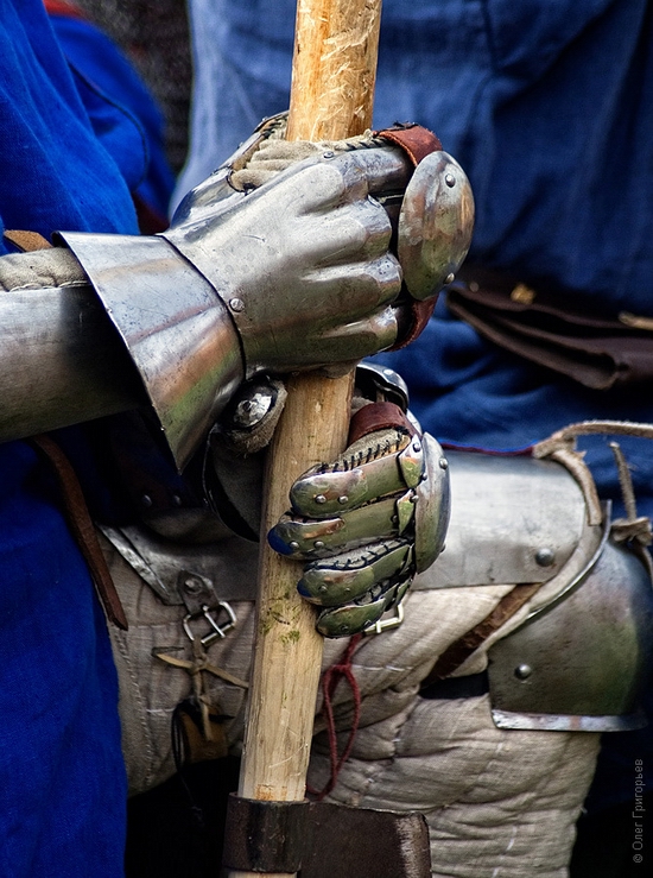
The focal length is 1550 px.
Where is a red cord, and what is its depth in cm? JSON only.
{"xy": [328, 713], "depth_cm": 80.9}
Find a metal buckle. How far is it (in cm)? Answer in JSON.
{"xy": [211, 621], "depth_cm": 80.0}
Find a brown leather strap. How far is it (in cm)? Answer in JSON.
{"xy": [82, 529], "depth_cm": 76.3}
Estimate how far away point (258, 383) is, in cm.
69.9
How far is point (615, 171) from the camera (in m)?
1.088
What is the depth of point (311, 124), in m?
0.703
